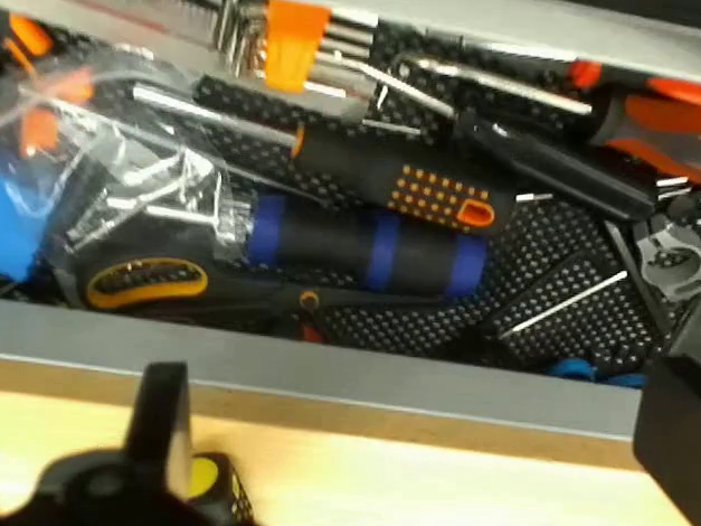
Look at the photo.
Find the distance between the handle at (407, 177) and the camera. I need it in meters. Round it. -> 0.44 m
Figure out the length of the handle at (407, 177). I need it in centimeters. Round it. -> 12 cm
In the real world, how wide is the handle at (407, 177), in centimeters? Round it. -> 4 cm
